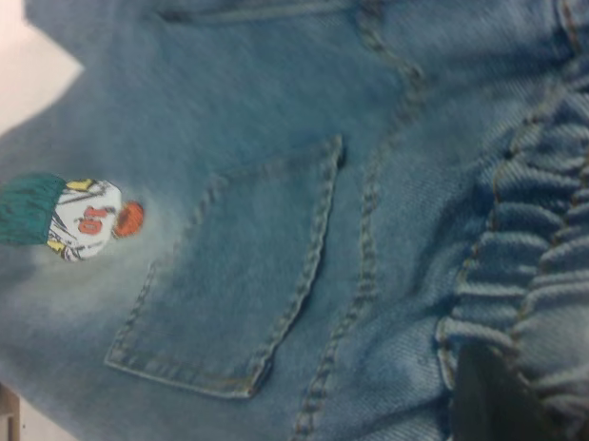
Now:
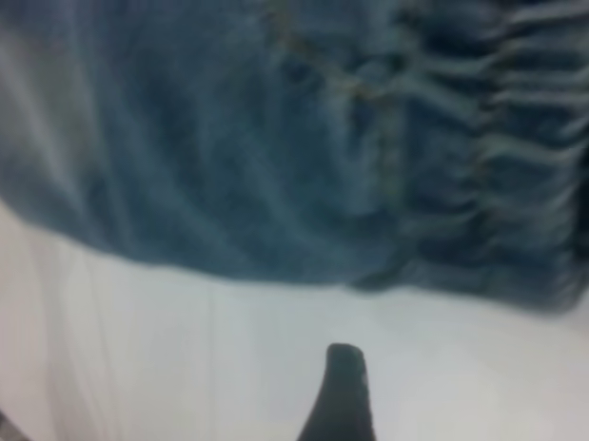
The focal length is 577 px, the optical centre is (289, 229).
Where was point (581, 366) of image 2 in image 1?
out of view
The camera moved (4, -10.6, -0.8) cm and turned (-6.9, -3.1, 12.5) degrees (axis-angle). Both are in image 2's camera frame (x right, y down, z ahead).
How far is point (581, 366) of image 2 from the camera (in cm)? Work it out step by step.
Same point in image 1: out of view, so can't triangulate
Depth by eye ≈ 15.3 cm
